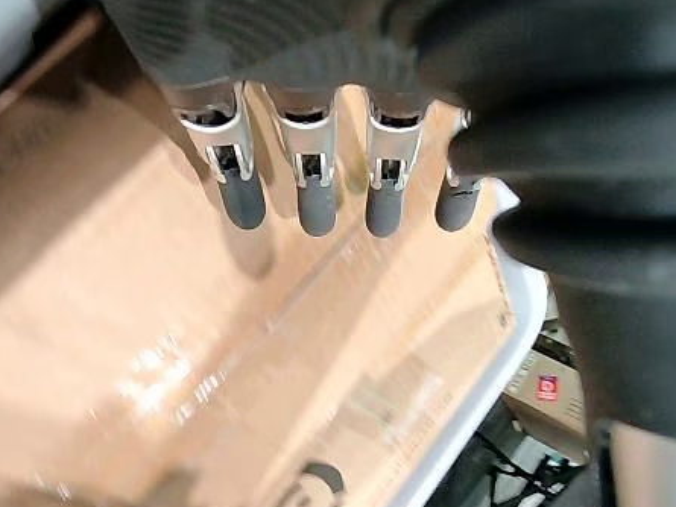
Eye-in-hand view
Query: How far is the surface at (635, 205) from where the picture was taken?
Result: About 0.052 metres.
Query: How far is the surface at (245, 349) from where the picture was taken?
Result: About 0.179 metres.
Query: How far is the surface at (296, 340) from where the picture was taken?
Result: About 0.197 metres.
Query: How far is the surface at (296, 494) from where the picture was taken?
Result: About 0.237 metres.
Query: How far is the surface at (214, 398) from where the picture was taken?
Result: About 0.176 metres.
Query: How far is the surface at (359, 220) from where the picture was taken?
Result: About 0.199 metres.
